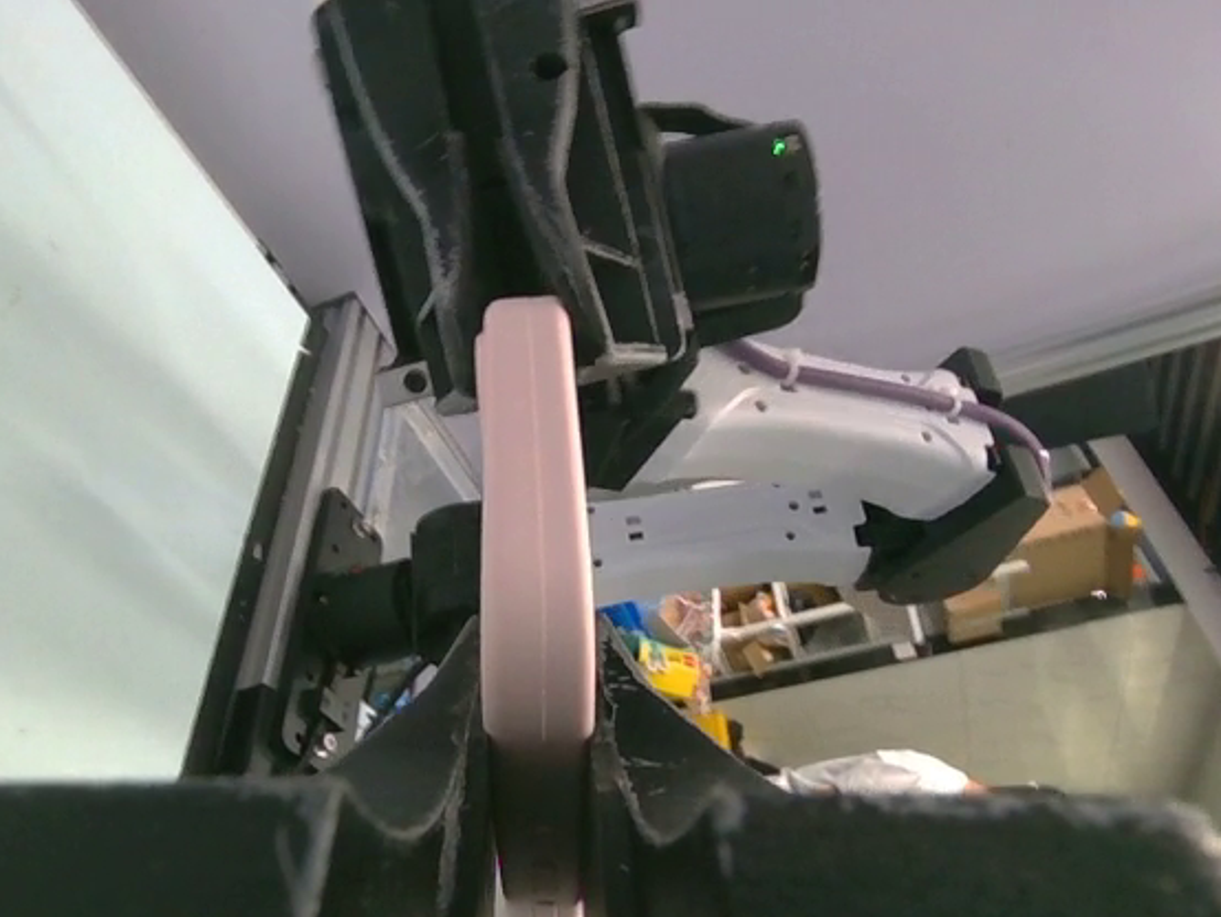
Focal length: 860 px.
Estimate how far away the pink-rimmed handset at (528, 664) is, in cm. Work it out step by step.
Physical size ≈ 1.2 cm
Edges: (481, 665), (593, 663)
Size in pixels = √((593 - 481)² + (665 - 663)²) = 112 px
Distance = focal length × physical size / size in pixels = 860 × 1.2 / 112 = 9.2 cm
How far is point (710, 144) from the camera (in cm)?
27.4
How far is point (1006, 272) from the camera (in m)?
0.735
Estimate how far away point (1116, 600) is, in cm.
398.3
